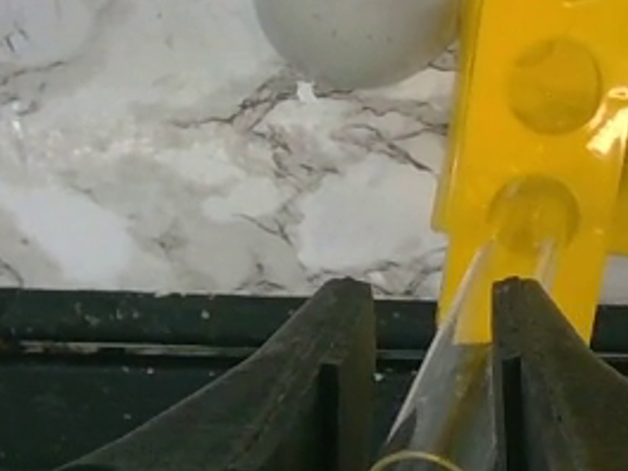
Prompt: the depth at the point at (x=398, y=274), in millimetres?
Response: Approx. 326mm.

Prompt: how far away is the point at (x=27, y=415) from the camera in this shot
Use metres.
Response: Approx. 0.365m.

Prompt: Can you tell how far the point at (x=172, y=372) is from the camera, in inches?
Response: Approx. 13.8in.

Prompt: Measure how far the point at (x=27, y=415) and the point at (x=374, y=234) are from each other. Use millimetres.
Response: Approx. 146mm.

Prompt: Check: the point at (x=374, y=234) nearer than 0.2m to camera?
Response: No.

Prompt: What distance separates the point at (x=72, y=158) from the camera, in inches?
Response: Approx. 12.9in.

